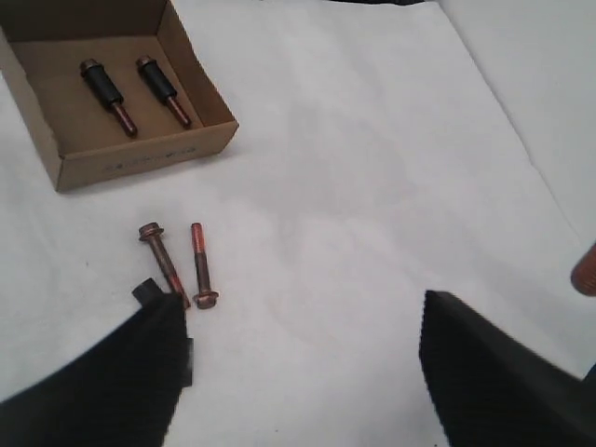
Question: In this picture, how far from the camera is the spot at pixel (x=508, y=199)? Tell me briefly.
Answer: 63.5 cm from the camera.

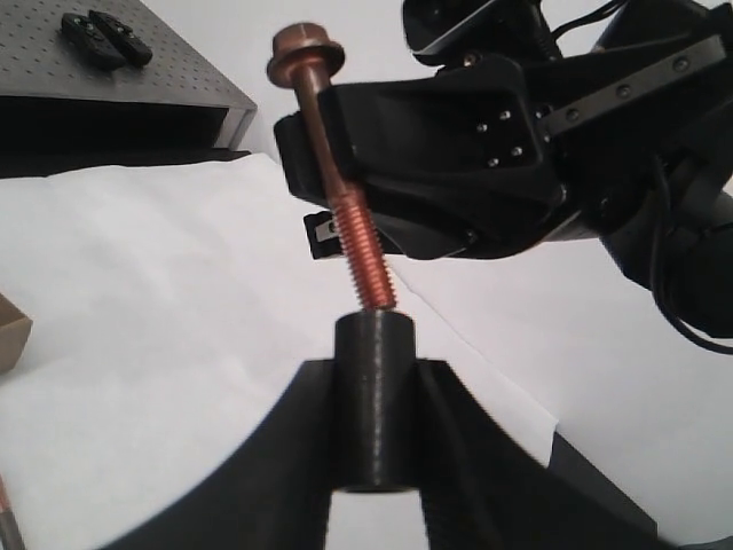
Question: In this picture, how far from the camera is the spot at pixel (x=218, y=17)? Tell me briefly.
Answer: 84.3 cm from the camera.

